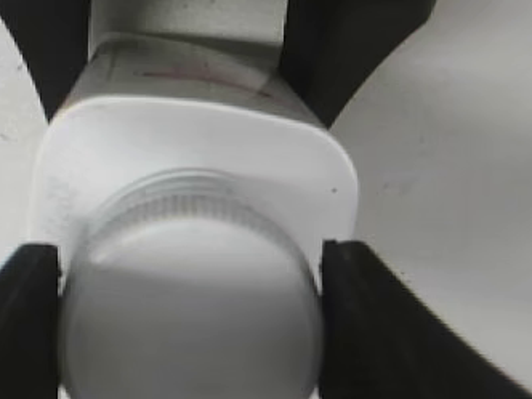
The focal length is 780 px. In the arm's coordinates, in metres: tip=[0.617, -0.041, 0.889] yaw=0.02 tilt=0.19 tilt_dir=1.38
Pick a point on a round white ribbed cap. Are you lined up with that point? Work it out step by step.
Round white ribbed cap: pixel (189, 327)
Where the gripper would land: (193, 305)
Offset right in the image ~ -0.001 m
Offset up in the image ~ 0.002 m
Image right, in the arm's axes = (cos(yaw), sin(yaw)) = (cos(0.02), sin(0.02)) = (1.000, 0.020)
Image up, in the arm's axes = (-sin(yaw), cos(yaw)) = (-0.020, 1.000)
Move = offset right * image right + offset up * image up = -0.001 * (1.000, 0.020) + 0.002 * (-0.020, 1.000) = (-0.001, 0.002) m
Target = tip + move = (0.617, -0.041) + (-0.001, 0.002) = (0.616, -0.039) m
Length of the move = sqrt((-0.001)**2 + 0.002**2) = 0.002 m
Lined up (within 0.02 m)? 0.002 < 0.02, so yes
